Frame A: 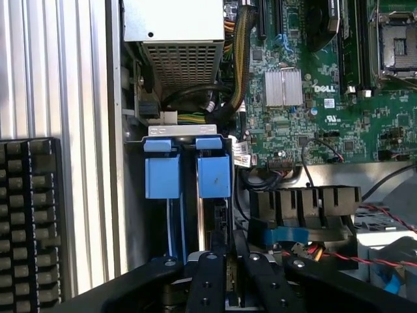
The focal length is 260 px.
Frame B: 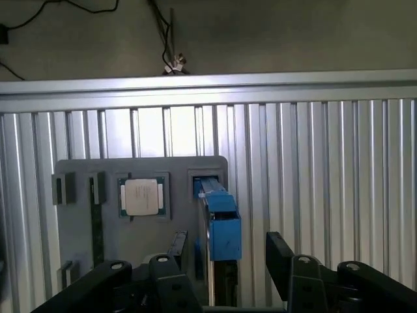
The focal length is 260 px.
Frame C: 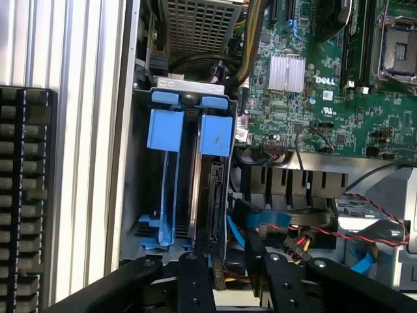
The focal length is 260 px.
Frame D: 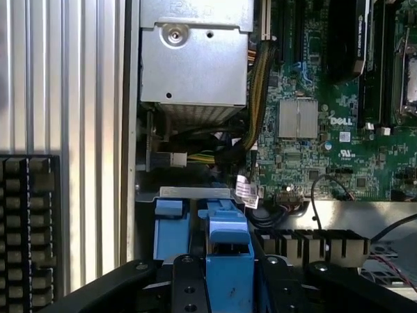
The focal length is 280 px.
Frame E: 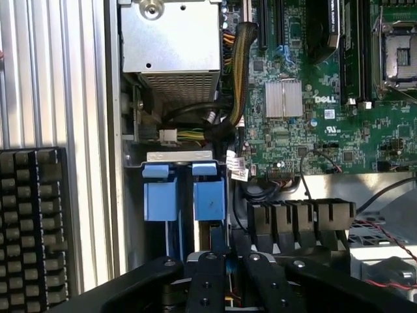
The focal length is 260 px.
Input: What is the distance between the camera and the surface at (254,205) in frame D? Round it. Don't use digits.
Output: twenty-six centimetres
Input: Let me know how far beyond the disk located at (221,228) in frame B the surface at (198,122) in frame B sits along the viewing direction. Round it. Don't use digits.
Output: sixteen centimetres
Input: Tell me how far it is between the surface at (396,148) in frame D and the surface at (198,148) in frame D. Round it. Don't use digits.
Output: twenty-four centimetres
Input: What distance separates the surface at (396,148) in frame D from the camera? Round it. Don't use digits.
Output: thirty-three centimetres
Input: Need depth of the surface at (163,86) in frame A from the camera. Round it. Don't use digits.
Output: twenty-five centimetres
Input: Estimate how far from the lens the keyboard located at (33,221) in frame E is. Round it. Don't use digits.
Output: twenty-nine centimetres
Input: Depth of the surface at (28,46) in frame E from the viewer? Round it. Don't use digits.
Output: thirty-three centimetres
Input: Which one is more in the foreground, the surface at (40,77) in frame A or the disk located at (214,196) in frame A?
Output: the disk located at (214,196) in frame A
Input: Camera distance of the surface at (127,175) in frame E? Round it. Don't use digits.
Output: seventeen centimetres
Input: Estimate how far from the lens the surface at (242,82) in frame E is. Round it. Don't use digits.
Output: twenty-three centimetres
